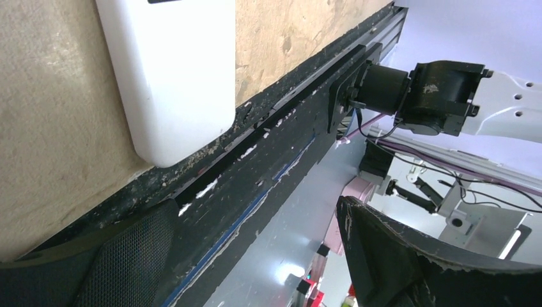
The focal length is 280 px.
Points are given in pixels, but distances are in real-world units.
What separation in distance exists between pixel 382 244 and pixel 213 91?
0.09 m

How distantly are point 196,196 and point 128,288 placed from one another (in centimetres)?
7.9

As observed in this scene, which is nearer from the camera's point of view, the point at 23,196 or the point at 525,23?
the point at 23,196

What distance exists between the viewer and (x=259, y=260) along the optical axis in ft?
1.03

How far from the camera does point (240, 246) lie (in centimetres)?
24.8

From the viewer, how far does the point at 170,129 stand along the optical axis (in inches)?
4.35

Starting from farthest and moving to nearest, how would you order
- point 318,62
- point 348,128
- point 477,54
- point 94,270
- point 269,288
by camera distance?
1. point 477,54
2. point 348,128
3. point 269,288
4. point 318,62
5. point 94,270

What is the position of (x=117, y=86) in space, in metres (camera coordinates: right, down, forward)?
(-0.060, -0.026, 0.103)

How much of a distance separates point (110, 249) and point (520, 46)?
688 millimetres

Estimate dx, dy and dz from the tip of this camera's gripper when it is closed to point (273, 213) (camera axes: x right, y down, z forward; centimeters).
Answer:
(0.6, 3.7, 14.8)

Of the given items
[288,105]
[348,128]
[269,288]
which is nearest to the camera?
[288,105]

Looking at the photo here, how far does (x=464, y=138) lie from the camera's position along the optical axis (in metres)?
0.63

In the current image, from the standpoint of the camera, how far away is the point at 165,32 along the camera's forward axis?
0.300 ft

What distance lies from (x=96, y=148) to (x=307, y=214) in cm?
37.4

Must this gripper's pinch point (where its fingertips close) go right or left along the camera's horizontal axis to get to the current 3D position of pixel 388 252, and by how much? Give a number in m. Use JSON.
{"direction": "right", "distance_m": 0.044}

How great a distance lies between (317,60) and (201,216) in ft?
0.62

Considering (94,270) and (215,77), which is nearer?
(94,270)

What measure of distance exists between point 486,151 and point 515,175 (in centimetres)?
7.5

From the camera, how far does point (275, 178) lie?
268 millimetres

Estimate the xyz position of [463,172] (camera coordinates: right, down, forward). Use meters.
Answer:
(0.454, 0.039, 0.655)

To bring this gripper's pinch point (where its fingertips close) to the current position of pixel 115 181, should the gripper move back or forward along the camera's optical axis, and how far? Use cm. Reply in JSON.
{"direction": "back", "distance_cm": 3.0}

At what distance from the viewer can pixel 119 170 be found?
0.12m

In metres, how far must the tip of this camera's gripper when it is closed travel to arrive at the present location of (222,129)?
0.04

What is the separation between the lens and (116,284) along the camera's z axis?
8.7 cm

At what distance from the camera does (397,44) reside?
0.61 metres

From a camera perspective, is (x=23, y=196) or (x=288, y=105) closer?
(x=23, y=196)

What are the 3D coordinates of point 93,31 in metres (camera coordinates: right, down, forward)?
(-0.059, -0.041, 0.089)
